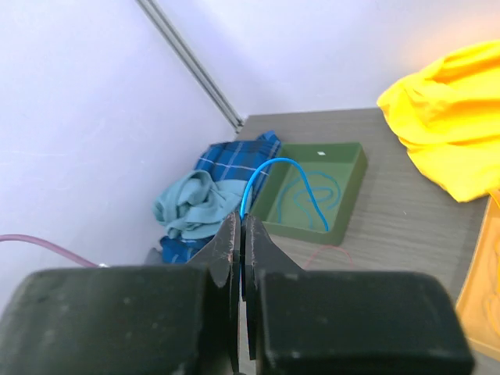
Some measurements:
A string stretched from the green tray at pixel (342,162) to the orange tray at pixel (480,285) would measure 32.8 cm.
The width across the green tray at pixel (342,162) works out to 19.5 cm.
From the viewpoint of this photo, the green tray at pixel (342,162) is 65.4 cm away.
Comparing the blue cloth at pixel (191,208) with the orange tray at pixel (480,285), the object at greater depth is the blue cloth.
